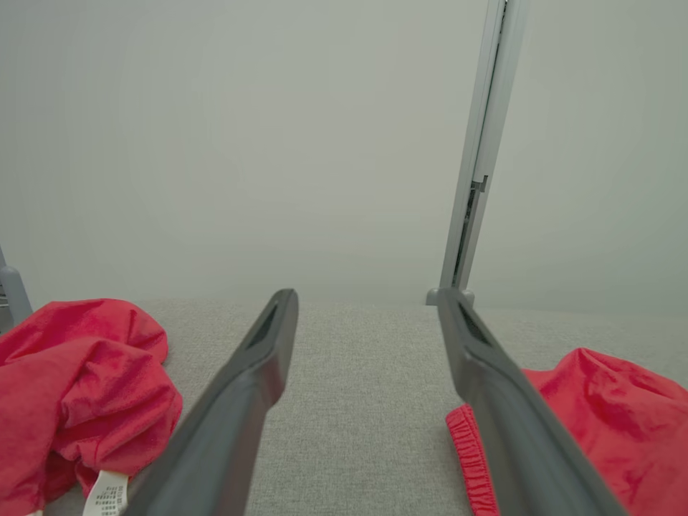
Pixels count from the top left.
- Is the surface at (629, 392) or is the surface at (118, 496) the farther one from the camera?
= surface at (629, 392)
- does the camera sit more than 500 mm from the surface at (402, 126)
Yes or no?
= Yes.
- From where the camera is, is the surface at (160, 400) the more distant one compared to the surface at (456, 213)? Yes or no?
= No.
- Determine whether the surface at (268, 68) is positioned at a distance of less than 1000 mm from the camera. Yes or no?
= Yes.
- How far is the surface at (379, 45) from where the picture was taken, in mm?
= 629
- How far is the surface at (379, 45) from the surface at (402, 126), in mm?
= 142
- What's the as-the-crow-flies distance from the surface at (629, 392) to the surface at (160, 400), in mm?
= 336
